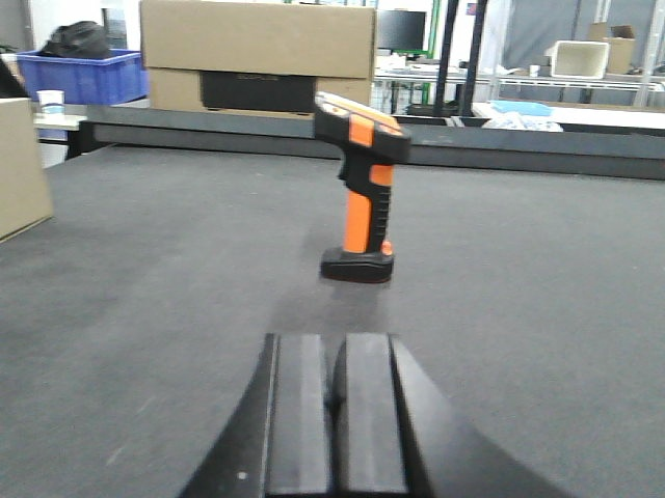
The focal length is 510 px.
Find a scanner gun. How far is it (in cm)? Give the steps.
Location: (363, 187)
Edge pixels: (362, 105), (362, 281)
Size in pixels = 281 − 105 = 176 px
Physical size ≈ 17.0 cm
Distance = focal length × physical size / size in pixels = 510 × 17.0 / 176 = 49.3 cm
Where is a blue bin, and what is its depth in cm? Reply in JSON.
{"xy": [82, 76], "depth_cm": 183.7}
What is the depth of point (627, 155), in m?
0.949
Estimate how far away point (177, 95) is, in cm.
107.1
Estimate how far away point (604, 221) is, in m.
0.729
